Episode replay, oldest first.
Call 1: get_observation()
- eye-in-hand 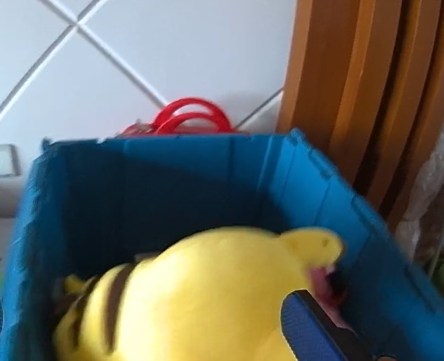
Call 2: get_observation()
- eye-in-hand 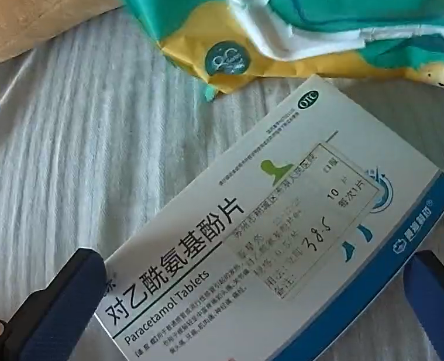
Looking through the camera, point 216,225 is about 118 mm away.
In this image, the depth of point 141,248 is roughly 120 mm.
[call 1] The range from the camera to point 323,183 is 480 mm.
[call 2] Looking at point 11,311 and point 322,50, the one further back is point 11,311.
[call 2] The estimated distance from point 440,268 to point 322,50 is 79 mm.
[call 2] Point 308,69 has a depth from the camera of 133 mm.
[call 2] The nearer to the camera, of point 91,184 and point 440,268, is point 440,268.
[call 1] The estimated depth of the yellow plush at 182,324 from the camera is 186 mm.
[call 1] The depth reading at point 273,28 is 693 mm.
